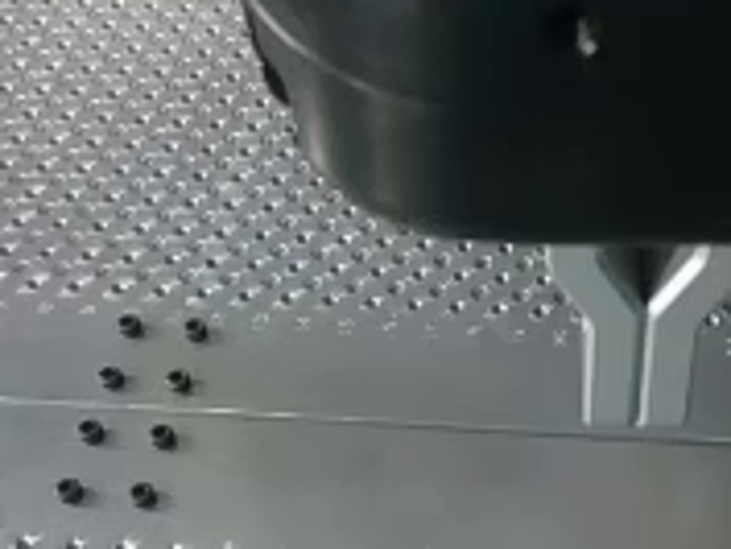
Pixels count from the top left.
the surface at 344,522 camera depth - 514 millimeters.
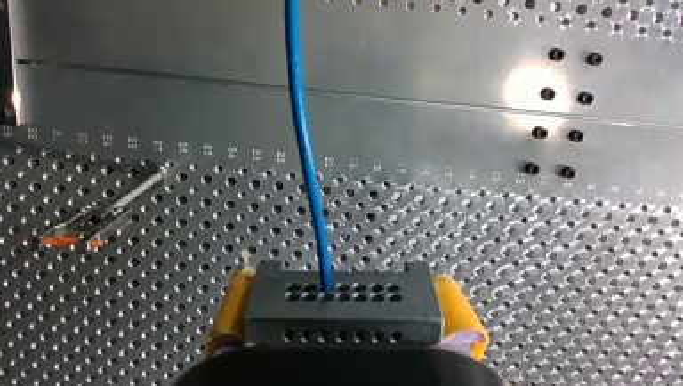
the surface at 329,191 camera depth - 452 millimeters.
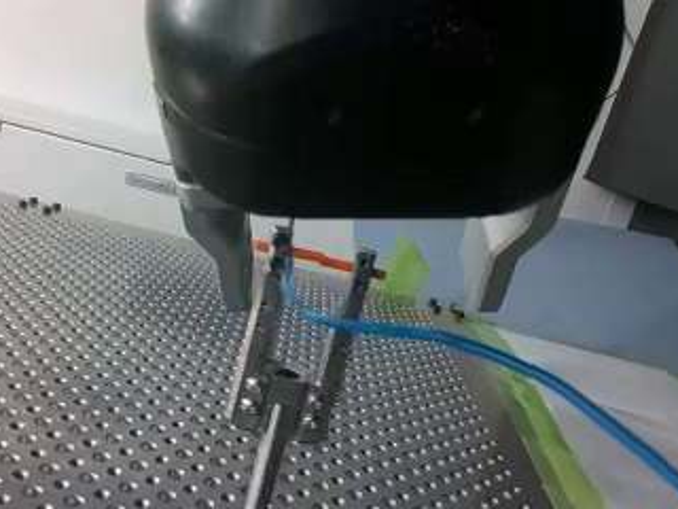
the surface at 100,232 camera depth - 755 millimeters.
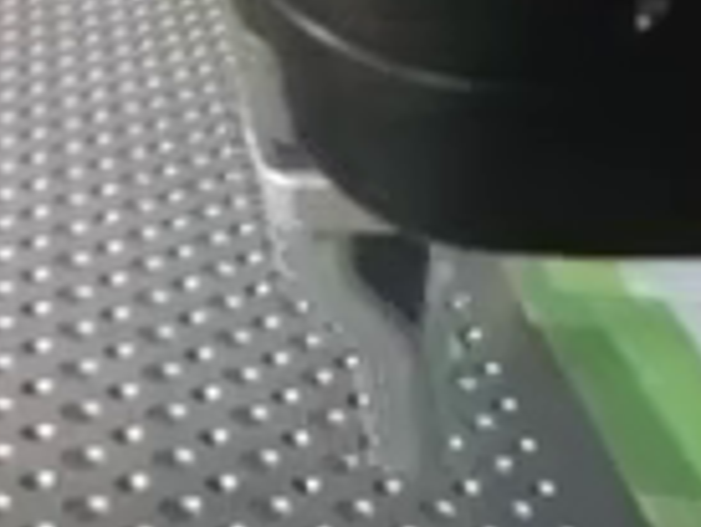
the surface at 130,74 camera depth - 603 millimeters.
